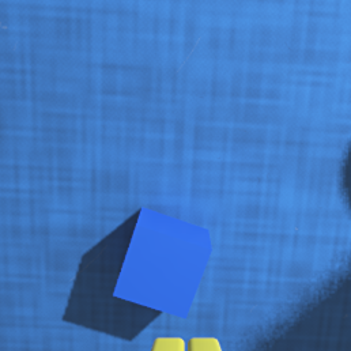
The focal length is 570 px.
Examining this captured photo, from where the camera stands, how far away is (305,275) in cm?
30.0

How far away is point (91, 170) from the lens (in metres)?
0.29

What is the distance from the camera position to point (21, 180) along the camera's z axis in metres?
0.29

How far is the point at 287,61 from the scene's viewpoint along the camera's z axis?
0.925 ft
